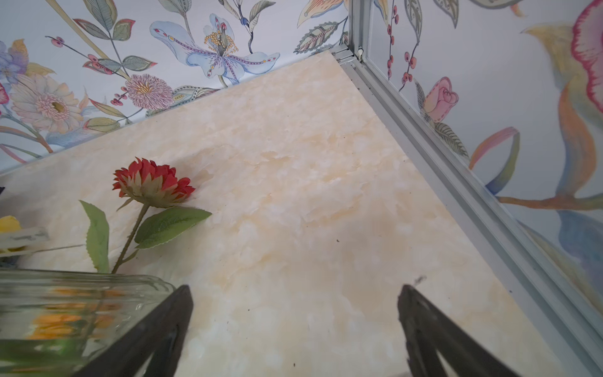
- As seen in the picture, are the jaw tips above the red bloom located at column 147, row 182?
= no
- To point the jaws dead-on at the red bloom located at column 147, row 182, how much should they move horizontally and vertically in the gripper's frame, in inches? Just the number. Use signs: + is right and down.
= [-7.3, 1.2]
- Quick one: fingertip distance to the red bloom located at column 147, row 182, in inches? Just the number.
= 10.0
